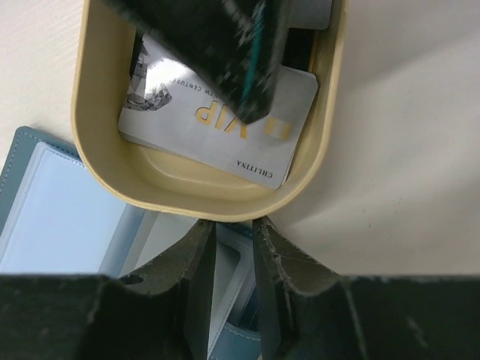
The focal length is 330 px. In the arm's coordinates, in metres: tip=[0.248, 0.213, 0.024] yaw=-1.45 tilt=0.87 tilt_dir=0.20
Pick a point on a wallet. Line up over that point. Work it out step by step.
Wallet: pixel (61, 229)
Going straight down, the gripper lands at: (233, 216)
Gap right in the image ≈ -0.093 m
Gap up in the image ≈ -0.010 m
Image right, in the arm's axes = (cos(yaw), sin(yaw)) = (cos(-1.45), sin(-1.45)) = (0.121, -0.993)
Image up, in the arm's axes = (-sin(yaw), cos(yaw)) = (0.993, 0.121)
Move = gap right × image right + gap up × image up = -0.093 × (0.121, -0.993) + (-0.010) × (0.993, 0.121) = (-0.021, 0.091) m
Goal = tip + move = (0.248, 0.213) + (-0.021, 0.091) = (0.227, 0.304) m
Length of the move = √((-0.021)² + 0.091²) = 0.093 m
Lined up before moving (within 0.02 m)? 0.093 ≥ 0.02, so no
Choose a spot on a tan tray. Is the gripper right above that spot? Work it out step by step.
Tan tray: pixel (161, 182)
Going straight down, the gripper lands at: (233, 216)
Gap right in the image ≈ -0.035 m
Gap up in the image ≈ 0.015 m
Image right, in the arm's axes = (cos(yaw), sin(yaw)) = (cos(-1.45), sin(-1.45)) = (0.121, -0.993)
Image up, in the arm's axes = (-sin(yaw), cos(yaw)) = (0.993, 0.121)
Move = gap right × image right + gap up × image up = -0.035 × (0.121, -0.993) + 0.015 × (0.993, 0.121) = (0.011, 0.037) m
Goal = tip + move = (0.248, 0.213) + (0.011, 0.037) = (0.259, 0.250) m
Length of the move = √(0.011² + 0.037²) = 0.039 m
Lined up (within 0.02 m)? 0.039 ≥ 0.02, so no
